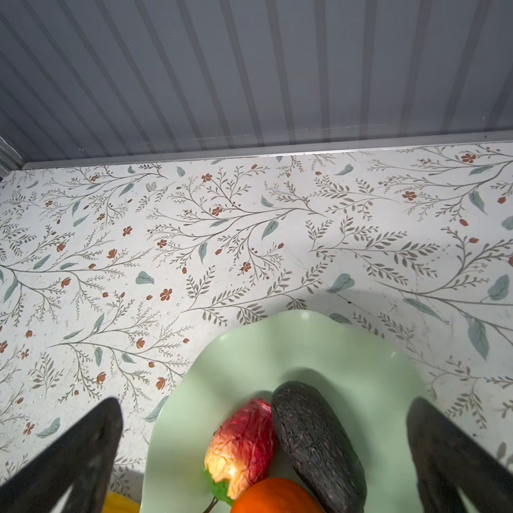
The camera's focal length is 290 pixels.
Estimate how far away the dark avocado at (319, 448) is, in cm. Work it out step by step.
Actual size ≈ 4.5 cm
Opposite edges: (292, 465), (346, 434)
Size in pixels = √((346 - 292)² + (465 - 434)²) = 62 px
Depth = focal length × actual size / size in pixels = 290 × 4.5 / 62 = 21.0 cm
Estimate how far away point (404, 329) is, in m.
0.280
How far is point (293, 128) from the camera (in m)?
0.468
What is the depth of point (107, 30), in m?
0.404
